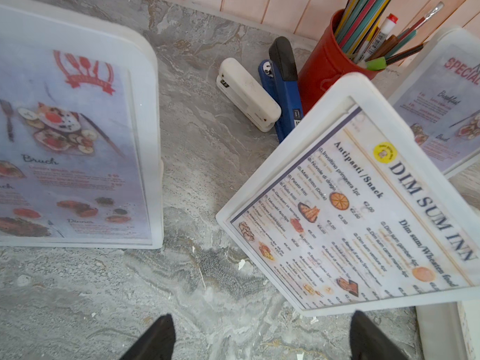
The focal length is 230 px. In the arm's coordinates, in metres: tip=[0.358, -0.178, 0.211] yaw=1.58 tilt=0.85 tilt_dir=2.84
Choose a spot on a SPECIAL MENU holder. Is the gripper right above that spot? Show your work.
SPECIAL MENU holder: pixel (42, 139)
Where the gripper would land: (205, 291)
Offset right in the picture ≈ -0.111 m
Offset up in the picture ≈ 0.083 m
Picture right, in the arm's axes = (cos(yaw), sin(yaw)) = (cos(1.58), sin(1.58)) = (-0.009, 1.000)
Picture up, in the arm's axes = (-sin(yaw), cos(yaw)) = (-1.000, -0.009)
Move = offset right × picture right + offset up × picture up = -0.111 × (-0.009, 1.000) + 0.083 × (-1.000, -0.009) = (-0.082, -0.112) m
Target = tip + move = (0.358, -0.178) + (-0.082, -0.112) = (0.276, -0.290) m
Distance to move = √((-0.082)² + (-0.112)²) = 0.139 m
Lined up (within 0.02 m)? 0.139 ≥ 0.02, so no
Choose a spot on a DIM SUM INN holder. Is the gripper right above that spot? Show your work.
DIM SUM INN holder: pixel (366, 229)
Where the gripper would land: (205, 291)
Offset right in the picture ≈ 0.099 m
Offset up in the picture ≈ 0.048 m
Picture right, in the arm's axes = (cos(yaw), sin(yaw)) = (cos(1.58), sin(1.58)) = (-0.009, 1.000)
Picture up, in the arm's axes = (-sin(yaw), cos(yaw)) = (-1.000, -0.009)
Move = offset right × picture right + offset up × picture up = 0.099 × (-0.009, 1.000) + 0.048 × (-1.000, -0.009) = (-0.049, 0.099) m
Target = tip + move = (0.358, -0.178) + (-0.049, 0.099) = (0.309, -0.079) m
Distance to move = √((-0.049)² + 0.099²) = 0.110 m
Lined up (within 0.02 m)? 0.110 ≥ 0.02, so no
